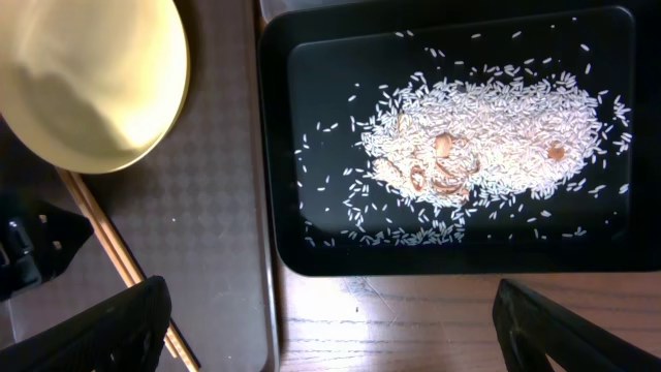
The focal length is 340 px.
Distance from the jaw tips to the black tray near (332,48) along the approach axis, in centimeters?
21.0

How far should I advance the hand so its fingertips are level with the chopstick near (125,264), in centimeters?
17.9

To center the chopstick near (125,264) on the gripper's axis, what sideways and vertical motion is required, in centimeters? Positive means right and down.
-19.0, 12.6

